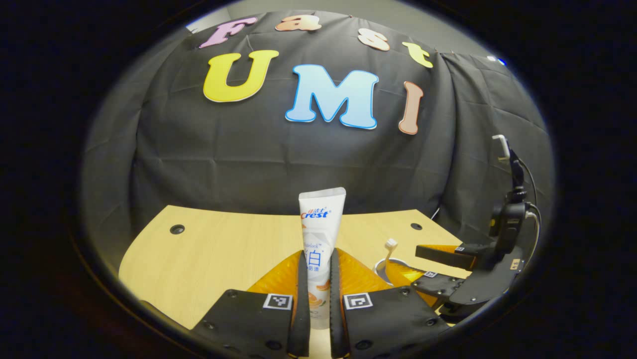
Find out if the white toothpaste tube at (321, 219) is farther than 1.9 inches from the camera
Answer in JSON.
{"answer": true}
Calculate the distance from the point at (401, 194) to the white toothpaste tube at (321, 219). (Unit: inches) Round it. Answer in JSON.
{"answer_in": 34}
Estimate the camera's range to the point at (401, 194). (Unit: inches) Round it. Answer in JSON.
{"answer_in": 33}
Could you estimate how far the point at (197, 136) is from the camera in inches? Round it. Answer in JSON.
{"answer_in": 21}
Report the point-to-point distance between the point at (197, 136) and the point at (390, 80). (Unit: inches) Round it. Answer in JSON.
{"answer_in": 39}
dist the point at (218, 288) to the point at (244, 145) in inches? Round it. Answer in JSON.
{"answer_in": 24}
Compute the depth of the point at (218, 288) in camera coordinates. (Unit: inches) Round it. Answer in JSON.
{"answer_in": 9}
